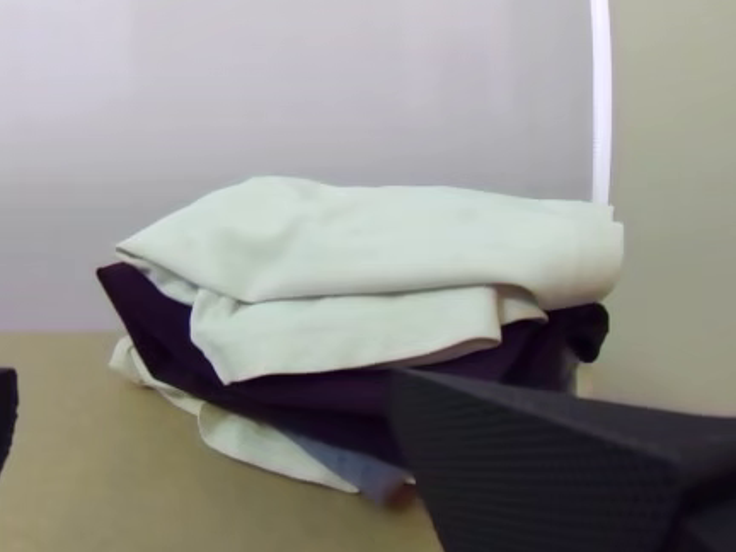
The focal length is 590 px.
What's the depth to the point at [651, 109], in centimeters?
about 69.6 cm
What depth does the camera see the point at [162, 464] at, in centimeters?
about 32.6 cm
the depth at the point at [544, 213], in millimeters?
about 294 mm
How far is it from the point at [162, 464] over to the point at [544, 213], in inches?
about 10.2 in
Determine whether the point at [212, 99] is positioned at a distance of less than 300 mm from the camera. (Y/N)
N
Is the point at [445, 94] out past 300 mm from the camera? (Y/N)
Y
